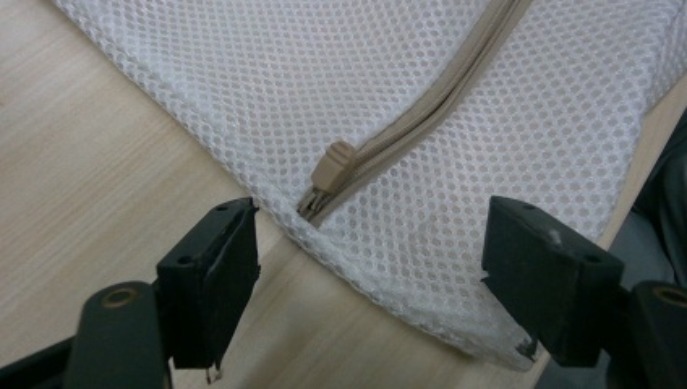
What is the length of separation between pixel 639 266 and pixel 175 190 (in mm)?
223

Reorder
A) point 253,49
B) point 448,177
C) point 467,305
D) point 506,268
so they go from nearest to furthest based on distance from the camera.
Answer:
point 506,268, point 467,305, point 448,177, point 253,49

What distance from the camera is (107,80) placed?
0.464 ft

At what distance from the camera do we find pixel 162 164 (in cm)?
12.8

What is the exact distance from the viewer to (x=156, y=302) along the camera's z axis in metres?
0.065

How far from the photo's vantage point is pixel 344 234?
0.121m

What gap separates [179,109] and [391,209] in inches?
3.51

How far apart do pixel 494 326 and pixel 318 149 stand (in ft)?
0.269

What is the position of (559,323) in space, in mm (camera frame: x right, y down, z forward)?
(40, 24, 64)

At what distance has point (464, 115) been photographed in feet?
0.460

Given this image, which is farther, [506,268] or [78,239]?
[78,239]

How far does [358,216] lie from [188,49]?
10.4 centimetres

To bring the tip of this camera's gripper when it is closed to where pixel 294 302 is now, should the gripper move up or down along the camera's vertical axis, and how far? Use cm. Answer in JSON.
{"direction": "down", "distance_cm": 2.7}

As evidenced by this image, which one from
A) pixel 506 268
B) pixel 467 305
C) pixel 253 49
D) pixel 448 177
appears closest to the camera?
pixel 506 268

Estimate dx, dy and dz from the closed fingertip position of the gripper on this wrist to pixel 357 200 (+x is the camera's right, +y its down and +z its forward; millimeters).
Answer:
(-5, -6, 12)

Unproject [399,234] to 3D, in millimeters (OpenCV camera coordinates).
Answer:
(19, 13, 120)

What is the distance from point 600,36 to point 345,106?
106 mm

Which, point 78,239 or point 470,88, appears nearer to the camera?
point 78,239

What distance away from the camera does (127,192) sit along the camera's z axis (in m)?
0.123

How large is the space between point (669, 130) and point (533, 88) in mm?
59

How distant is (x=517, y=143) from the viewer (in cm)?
13.2

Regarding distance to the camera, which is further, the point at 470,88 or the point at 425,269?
the point at 470,88

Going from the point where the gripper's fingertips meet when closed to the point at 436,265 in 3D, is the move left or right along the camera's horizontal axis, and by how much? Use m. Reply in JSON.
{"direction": "right", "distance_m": 0.021}

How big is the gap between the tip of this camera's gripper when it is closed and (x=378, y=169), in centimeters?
2.4

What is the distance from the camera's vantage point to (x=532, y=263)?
0.072 m

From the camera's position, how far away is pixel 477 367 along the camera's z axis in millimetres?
107

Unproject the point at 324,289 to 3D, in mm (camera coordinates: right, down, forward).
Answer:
(-6, 31, 114)
